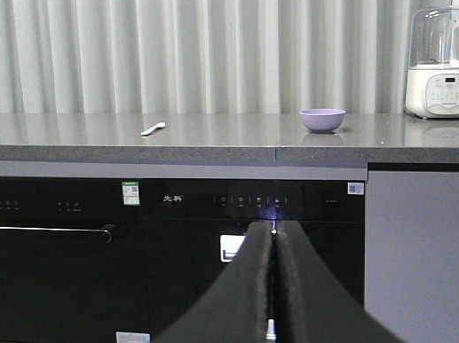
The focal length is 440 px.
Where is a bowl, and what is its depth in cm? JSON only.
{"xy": [318, 120], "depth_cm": 121.0}
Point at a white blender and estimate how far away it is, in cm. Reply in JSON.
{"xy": [440, 59], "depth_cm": 146.8}
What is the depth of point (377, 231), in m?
1.098
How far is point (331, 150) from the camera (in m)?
1.061
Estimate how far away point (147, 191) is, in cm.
115.0
